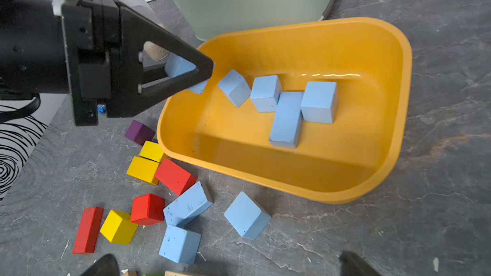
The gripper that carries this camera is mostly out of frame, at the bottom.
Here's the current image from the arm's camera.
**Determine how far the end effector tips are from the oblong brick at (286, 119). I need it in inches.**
Looks like 7.3 in.

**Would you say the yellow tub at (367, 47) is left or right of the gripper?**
Right, as far as I can tell.

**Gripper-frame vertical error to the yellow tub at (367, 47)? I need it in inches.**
Move 2.3 in up.

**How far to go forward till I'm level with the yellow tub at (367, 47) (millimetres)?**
171 mm more.

